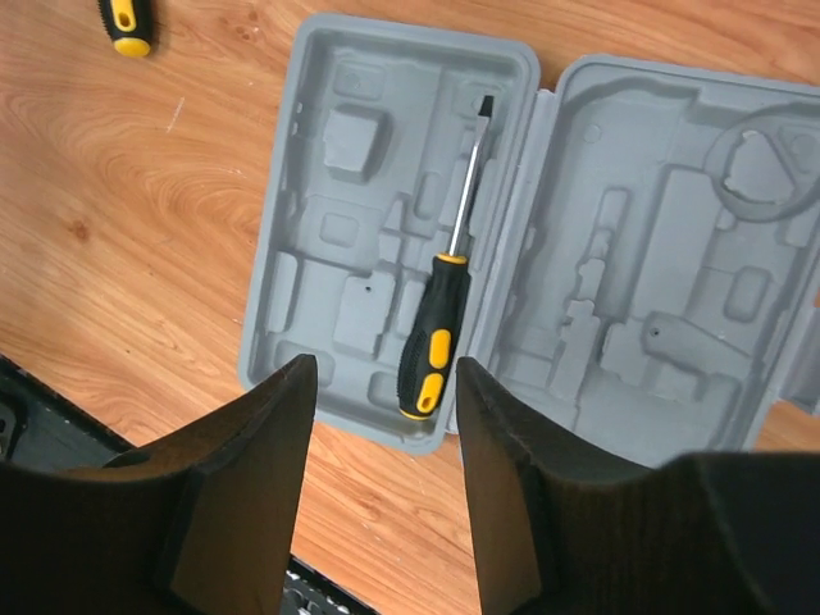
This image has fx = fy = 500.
the tool case at (645, 269) lateral side vs the fingertips	right
the screwdriver at (132, 22) approach depth from fingertips (cm)	20.9
tool tip to the tool case at (645, 269) along axis (cm)	7.3
the screwdriver at (132, 22) lateral offset from jaws (cm; count right as positive)	-14.3
